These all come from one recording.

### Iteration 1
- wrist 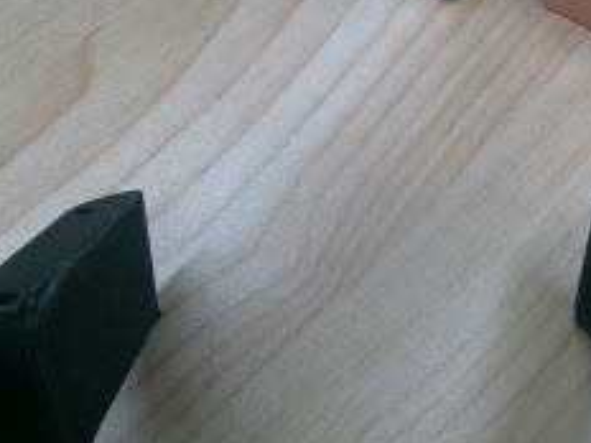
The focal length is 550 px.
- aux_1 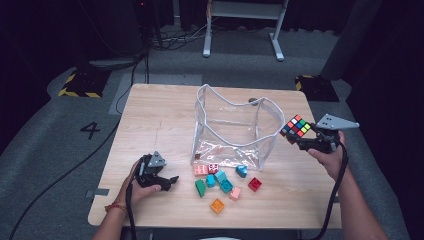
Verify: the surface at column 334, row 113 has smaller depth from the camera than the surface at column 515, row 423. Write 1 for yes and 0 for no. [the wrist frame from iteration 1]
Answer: 0
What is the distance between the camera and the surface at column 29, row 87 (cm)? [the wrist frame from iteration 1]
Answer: roughly 12.6 cm

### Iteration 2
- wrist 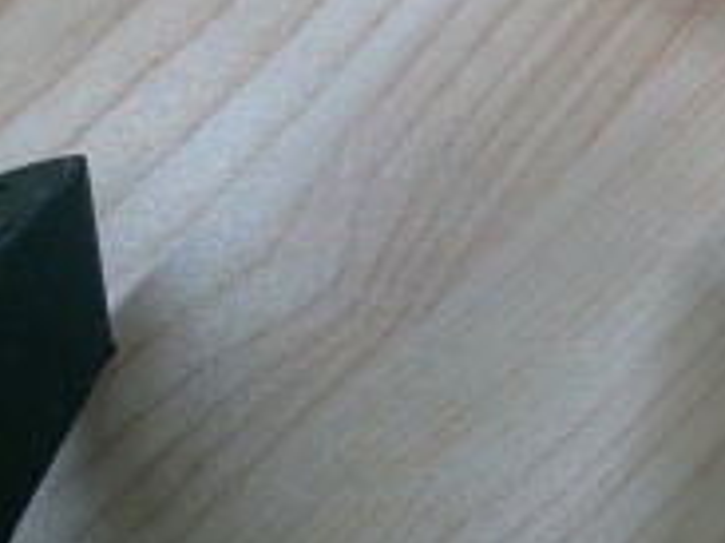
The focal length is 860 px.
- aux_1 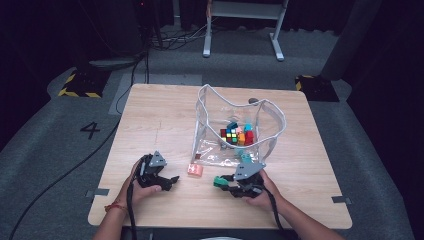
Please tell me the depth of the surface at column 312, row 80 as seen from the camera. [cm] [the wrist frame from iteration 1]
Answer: roughly 12.5 cm
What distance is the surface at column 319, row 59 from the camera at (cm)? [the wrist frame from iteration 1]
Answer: roughly 12.7 cm
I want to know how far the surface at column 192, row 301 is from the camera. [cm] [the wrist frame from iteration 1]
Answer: roughly 10.3 cm
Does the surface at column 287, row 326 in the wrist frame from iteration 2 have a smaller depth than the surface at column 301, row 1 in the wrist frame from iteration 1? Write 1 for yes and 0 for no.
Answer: 1
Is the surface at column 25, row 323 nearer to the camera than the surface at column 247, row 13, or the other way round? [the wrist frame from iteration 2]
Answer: the surface at column 25, row 323
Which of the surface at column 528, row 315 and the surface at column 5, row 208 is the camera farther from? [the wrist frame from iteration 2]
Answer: the surface at column 528, row 315
